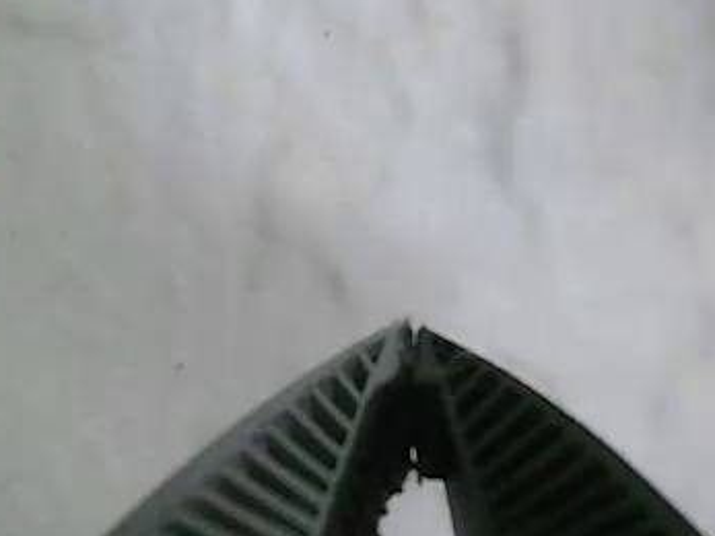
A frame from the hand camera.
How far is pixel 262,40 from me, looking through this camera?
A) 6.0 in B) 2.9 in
A) 6.0 in
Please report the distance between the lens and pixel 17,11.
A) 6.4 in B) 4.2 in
A) 6.4 in
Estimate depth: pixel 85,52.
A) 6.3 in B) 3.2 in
A) 6.3 in
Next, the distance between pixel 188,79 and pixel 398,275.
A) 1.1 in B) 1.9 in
B) 1.9 in
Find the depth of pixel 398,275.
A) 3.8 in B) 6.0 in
B) 6.0 in
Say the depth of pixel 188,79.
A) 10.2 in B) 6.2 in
B) 6.2 in
